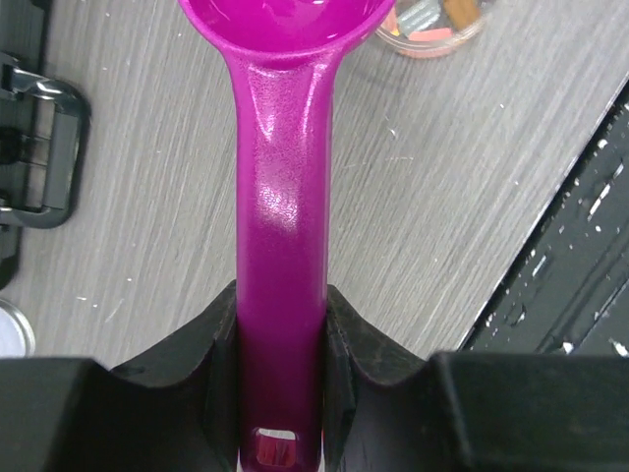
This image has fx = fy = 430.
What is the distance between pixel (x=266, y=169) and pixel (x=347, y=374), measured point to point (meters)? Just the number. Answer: 0.048
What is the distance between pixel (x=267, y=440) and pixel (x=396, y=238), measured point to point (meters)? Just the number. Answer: 0.240
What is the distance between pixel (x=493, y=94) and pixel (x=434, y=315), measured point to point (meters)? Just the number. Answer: 0.164
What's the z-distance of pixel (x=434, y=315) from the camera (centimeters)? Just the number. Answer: 33.6
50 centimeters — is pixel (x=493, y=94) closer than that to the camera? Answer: Yep.
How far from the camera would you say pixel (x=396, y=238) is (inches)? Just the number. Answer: 13.0
